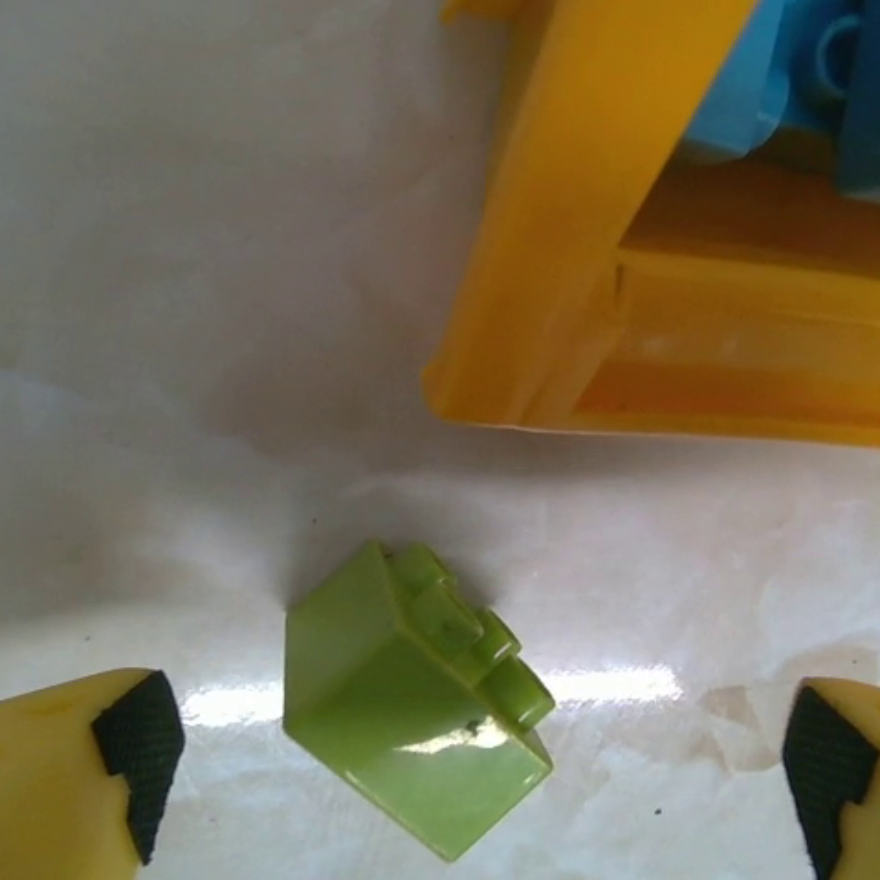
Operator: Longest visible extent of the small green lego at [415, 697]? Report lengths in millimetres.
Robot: 43 millimetres or so.
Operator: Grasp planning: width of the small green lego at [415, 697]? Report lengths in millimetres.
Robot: 30 millimetres, roughly.
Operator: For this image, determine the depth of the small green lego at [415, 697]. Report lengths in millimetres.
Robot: It's 88 millimetres away.
